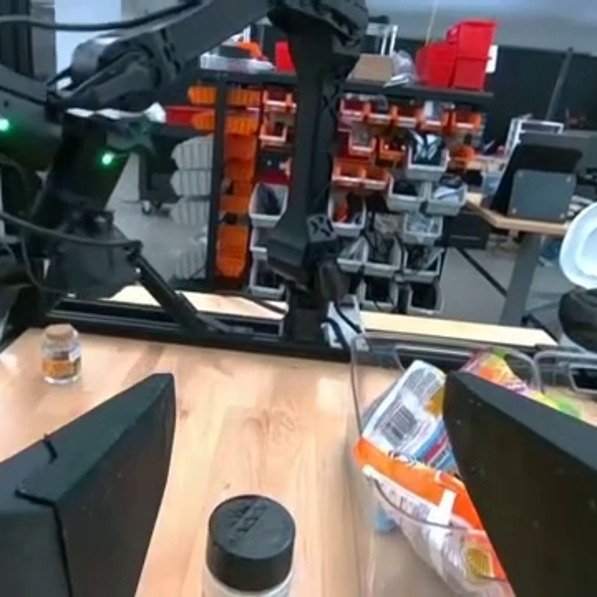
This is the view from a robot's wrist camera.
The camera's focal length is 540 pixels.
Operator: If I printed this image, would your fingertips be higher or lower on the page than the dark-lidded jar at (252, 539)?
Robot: In the image, the fingertips appear higher than the dark-lidded jar at (252, 539).
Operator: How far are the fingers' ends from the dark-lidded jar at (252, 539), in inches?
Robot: It measures 7.1 inches.
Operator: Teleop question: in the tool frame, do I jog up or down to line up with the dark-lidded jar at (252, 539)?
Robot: Shift down.
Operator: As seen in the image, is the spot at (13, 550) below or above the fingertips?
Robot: In the image, the spot at (13, 550) is below the fingertips.
